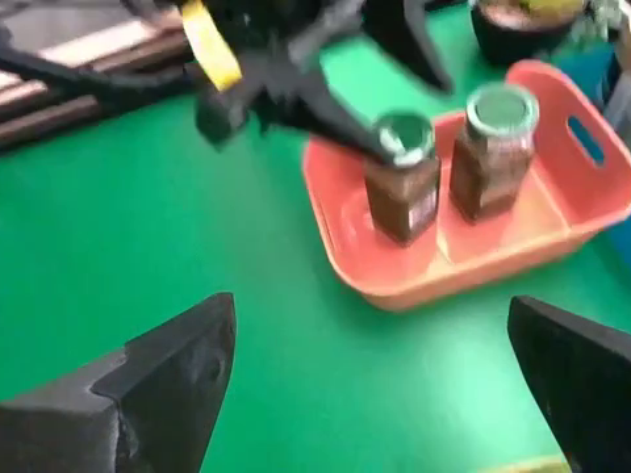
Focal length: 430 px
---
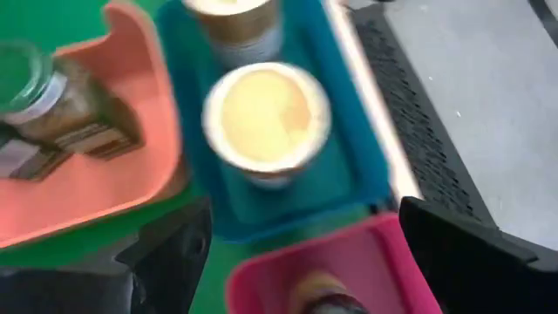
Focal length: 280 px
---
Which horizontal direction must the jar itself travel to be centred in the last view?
right
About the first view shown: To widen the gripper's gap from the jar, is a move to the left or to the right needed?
left
